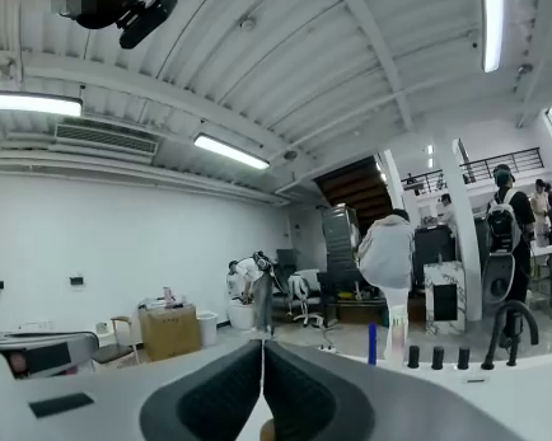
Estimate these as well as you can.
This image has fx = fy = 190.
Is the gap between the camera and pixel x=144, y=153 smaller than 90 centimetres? Nope
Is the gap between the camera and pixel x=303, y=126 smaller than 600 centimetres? Yep
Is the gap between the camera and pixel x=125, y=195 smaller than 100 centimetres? Nope
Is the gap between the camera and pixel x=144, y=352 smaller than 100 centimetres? Nope
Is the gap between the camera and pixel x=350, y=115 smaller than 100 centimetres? Nope
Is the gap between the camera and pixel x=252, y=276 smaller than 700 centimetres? Yep
